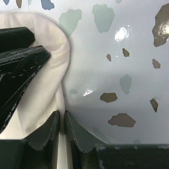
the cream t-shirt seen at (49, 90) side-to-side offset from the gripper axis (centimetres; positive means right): -1
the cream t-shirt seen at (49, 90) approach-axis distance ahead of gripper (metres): 0.01
